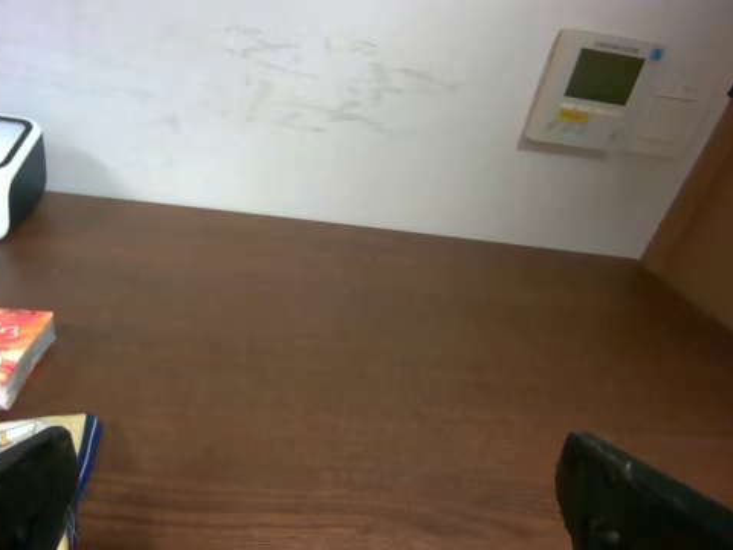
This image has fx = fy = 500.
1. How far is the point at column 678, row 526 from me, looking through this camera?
6.9 cm.
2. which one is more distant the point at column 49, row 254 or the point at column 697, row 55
The point at column 697, row 55.
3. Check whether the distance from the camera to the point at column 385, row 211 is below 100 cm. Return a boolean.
True
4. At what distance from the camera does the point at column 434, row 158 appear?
63.3 cm.
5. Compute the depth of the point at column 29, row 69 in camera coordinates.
49.2 cm.
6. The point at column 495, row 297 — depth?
56.0 cm.
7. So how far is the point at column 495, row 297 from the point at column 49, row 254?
45.7 cm.
